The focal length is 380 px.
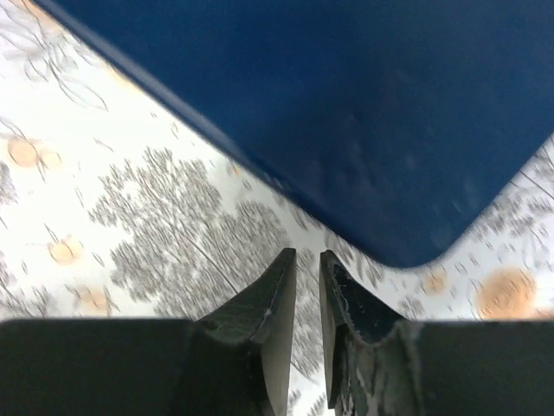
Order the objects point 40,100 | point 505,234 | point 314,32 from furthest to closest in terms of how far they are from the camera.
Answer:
point 505,234 > point 40,100 > point 314,32

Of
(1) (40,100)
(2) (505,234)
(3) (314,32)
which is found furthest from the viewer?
(2) (505,234)

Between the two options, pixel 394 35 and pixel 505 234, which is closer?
pixel 394 35

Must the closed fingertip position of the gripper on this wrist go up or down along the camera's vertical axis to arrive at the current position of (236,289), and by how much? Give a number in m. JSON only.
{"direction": "down", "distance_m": 0.022}

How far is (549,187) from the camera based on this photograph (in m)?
0.203

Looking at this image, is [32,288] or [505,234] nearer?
[32,288]

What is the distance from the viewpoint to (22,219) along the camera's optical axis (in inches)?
7.05

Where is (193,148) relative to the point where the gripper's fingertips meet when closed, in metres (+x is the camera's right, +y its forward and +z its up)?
(-0.051, 0.030, 0.048)

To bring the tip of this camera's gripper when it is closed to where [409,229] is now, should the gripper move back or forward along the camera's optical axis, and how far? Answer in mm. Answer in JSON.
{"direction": "back", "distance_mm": 21}

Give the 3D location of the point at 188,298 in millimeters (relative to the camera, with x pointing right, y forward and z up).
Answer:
(-45, 197, -47)

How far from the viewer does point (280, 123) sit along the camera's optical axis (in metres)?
0.114

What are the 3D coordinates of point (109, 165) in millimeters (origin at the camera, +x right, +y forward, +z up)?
(-76, 177, 19)

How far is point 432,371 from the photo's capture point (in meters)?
0.031

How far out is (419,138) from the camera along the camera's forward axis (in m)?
0.119

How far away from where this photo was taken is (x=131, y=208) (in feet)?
0.600

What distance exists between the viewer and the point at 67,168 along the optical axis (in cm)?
17.6

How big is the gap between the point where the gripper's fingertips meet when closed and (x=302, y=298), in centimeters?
6.3

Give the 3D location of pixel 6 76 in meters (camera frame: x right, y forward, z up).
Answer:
(-0.111, 0.164, 0.054)

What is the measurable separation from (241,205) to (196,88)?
0.085 metres

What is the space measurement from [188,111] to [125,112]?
0.245 feet

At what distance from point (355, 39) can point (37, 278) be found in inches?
7.00

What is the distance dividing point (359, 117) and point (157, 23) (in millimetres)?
63

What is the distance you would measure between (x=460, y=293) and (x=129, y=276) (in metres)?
0.184

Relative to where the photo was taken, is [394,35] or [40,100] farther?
[40,100]

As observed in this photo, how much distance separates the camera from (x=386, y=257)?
12.9 cm

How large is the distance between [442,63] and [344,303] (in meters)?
0.082

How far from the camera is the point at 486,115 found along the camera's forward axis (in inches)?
4.74
